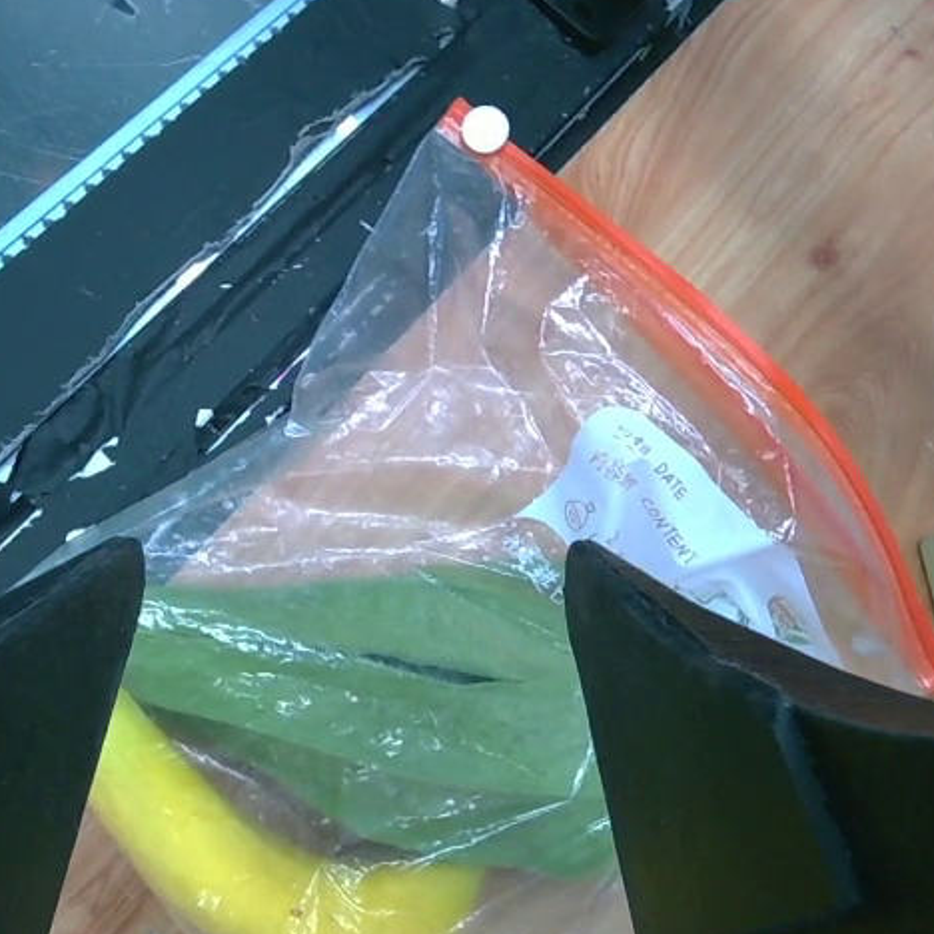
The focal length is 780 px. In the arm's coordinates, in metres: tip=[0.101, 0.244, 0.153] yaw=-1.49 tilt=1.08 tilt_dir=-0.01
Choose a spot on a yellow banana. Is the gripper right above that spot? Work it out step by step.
Yellow banana: at (244, 885)
Where the gripper would land: (310, 585)
Offset right in the picture ≈ -0.018 m
Offset up in the picture ≈ -0.084 m
Picture right, in the arm's axes = (cos(yaw), sin(yaw)) = (cos(-1.49), sin(-1.49)) = (0.081, -0.997)
Picture up, in the arm's axes = (-sin(yaw), cos(yaw)) = (0.997, 0.081)
Move = offset right × picture right + offset up × picture up = -0.018 × (0.081, -0.997) + (-0.084) × (0.997, 0.081) = (-0.085, 0.011) m
Goal = tip + move = (0.101, 0.244) + (-0.085, 0.011) = (0.016, 0.255) m
Length of the move = √((-0.085)² + 0.011²) = 0.086 m
Lined up (within 0.02 m)? 0.086 ≥ 0.02, so no
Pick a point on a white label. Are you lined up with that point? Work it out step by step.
White label: at (631, 489)
Where the gripper would land: (310, 585)
Offset right in the picture ≈ 0.092 m
Offset up in the picture ≈ 0.027 m
Picture right, in the arm's axes = (cos(yaw), sin(yaw)) = (cos(-1.49), sin(-1.49)) = (0.081, -0.997)
Picture up, in the arm's axes = (-sin(yaw), cos(yaw)) = (0.997, 0.081)
Move = offset right × picture right + offset up × picture up = 0.092 × (0.081, -0.997) + 0.027 × (0.997, 0.081) = (0.034, -0.090) m
Goal = tip + move = (0.101, 0.244) + (0.034, -0.090) = (0.135, 0.154) m
Length of the move = √(0.034² + (-0.090)²) = 0.096 m
Lined up (within 0.02 m)? 0.096 ≥ 0.02, so no
